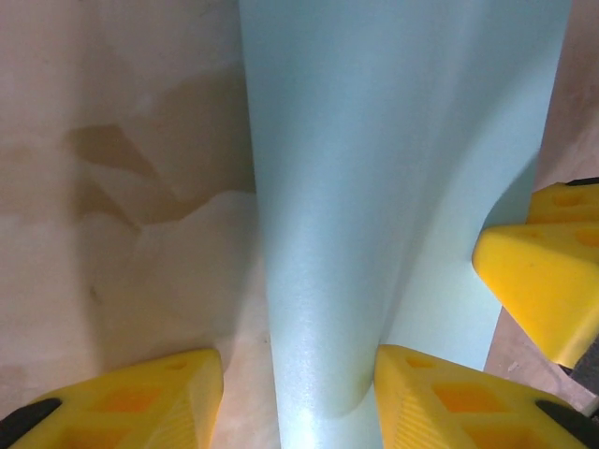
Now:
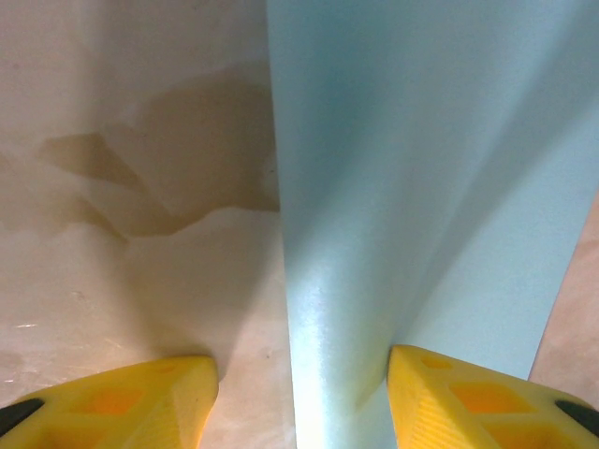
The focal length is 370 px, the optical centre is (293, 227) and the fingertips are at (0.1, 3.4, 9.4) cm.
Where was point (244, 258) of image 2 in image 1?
[241, 243]
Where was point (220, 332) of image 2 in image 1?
[222, 321]
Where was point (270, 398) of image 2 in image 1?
[269, 387]
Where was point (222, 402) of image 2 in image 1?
[227, 396]
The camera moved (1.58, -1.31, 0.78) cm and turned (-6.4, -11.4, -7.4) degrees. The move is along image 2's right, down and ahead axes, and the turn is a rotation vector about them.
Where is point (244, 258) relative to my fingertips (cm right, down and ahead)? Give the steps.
In image 1: (241, 243)
Lens distortion: small
With the camera's turn undone = (241, 243) rotated by (6.4, 11.4, 7.4) degrees = (316, 200)
Disparity in x = 316 − 244 = 72 px
Pixels from centre = 316 − 293 = 23 px
Depth = (focal length × move right − pixels from centre × move ahead) ÷ disparity = (370 × 1.58 − 23 × 0.78) ÷ 72 = (584.6 − 17.94) ÷ 72 = 566.66 ÷ 72 = 7.9 cm
Right of the camera = (x − centre x) × depth ÷ focal length = (244 − 293) × 7.9 ÷ 370 = -1.0 cm
Down from the camera = (y − centre y) × depth ÷ focal length = (258 − 227) × 7.9 ÷ 370 = 0.7 cm
Offset = (right, down, depth) − fingertips = (-1.0, 0.7, 7.9) − (0.1, 3.4, 9.4) = (-1.1, -2.7, -1.5) cm
Between the fingers? no
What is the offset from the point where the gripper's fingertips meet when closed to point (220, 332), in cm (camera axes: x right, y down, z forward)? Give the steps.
In image 1: (222, 321)
Lens distortion: small
With the camera's turn undone = (222, 321) rotated by (6.4, 11.4, 7.4) degrees = (289, 272)
Disparity in x = 289 − 220 = 69 px
Pixels from centre = 289 − 293 = -4 px
Depth = (focal length × move right − pixels from centre × move ahead) ÷ disparity = (370 × 1.58 − (-4) × 0.78) ÷ 69 = (584.6 − (-3.12)) ÷ 69 = 587.72 ÷ 69 = 8.5 cm
Right of the camera = (x − centre x) × depth ÷ focal length = (220 − 293) × 8.5 ÷ 370 = -1.7 cm
Down from the camera = (y − centre y) × depth ÷ focal length = (332 − 227) × 8.5 ÷ 370 = 2.4 cm
Offset = (right, down, depth) − fingertips = (-1.7, 2.4, 8.5) − (0.1, 3.4, 9.4) = (-1.8, -1.0, -0.9) cm
Between the fingers? maybe
